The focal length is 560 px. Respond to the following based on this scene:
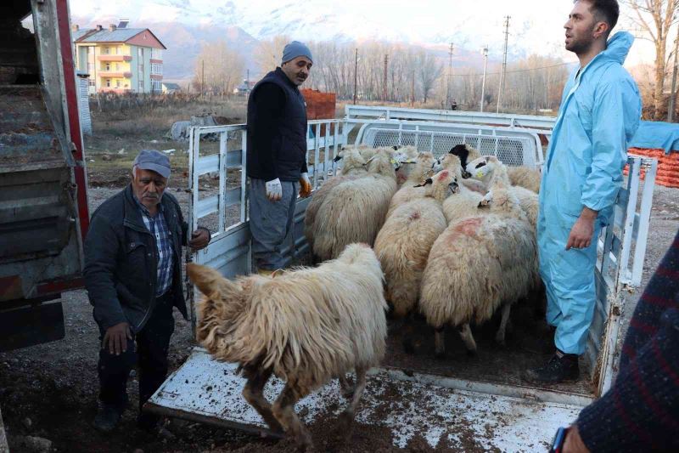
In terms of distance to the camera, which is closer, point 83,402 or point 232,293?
point 232,293

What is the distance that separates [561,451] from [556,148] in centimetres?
303

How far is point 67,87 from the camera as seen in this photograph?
3471 mm

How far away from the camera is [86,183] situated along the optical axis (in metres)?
3.56

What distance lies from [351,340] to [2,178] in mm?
2097

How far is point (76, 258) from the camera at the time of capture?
3508 millimetres

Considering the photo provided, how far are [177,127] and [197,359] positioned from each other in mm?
21883

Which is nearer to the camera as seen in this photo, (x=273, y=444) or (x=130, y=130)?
(x=273, y=444)

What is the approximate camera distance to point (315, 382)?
2.77 m

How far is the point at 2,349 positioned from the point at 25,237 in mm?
776

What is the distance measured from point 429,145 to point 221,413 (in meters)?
5.95

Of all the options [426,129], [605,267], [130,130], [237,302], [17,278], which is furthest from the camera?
[130,130]

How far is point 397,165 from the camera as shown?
7113mm

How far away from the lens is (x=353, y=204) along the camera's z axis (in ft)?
18.8

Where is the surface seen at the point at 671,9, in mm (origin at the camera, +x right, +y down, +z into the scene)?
(19810, -12903, 33094)

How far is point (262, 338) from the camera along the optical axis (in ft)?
8.68

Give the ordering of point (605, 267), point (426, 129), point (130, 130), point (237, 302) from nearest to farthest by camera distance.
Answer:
point (237, 302) < point (605, 267) < point (426, 129) < point (130, 130)

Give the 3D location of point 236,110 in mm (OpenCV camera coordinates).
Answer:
(-7907, -8916, 42562)

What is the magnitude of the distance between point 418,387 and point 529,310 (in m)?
2.35

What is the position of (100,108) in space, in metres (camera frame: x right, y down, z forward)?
(-14.89, -7.35, 34.59)

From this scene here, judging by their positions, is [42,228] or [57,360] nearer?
[42,228]

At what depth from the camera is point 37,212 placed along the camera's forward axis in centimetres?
323

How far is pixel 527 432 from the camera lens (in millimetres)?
3131
